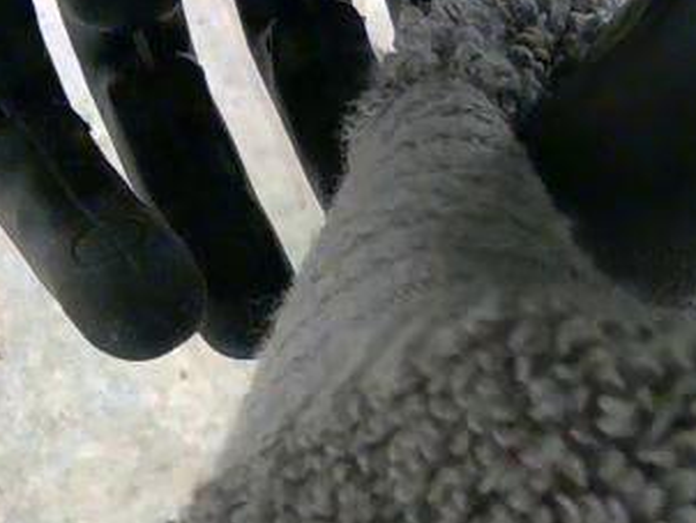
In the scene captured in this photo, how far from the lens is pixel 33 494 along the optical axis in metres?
0.602

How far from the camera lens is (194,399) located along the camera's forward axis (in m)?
0.637

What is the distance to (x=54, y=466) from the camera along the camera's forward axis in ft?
1.995

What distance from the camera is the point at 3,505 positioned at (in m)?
0.596

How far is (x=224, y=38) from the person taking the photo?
689mm

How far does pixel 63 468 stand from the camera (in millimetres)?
609

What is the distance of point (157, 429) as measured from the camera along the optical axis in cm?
62.8

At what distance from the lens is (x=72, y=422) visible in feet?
2.019

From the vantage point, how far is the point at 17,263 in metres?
0.625
